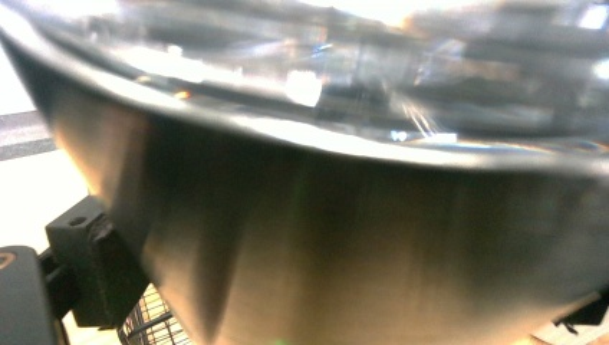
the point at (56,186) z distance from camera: 35.3 cm
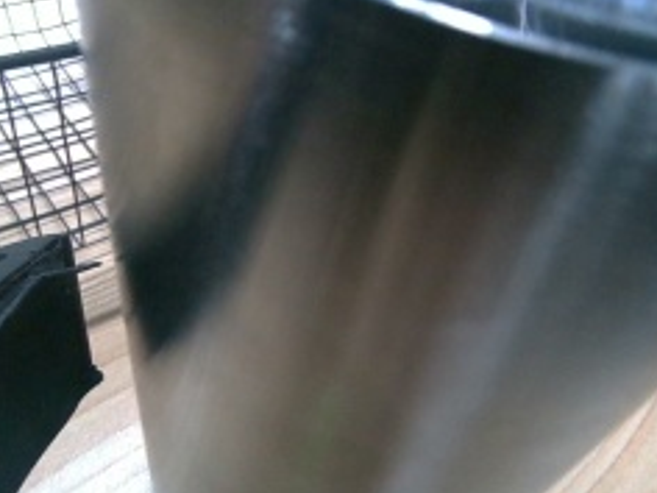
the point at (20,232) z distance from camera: 22.3 cm
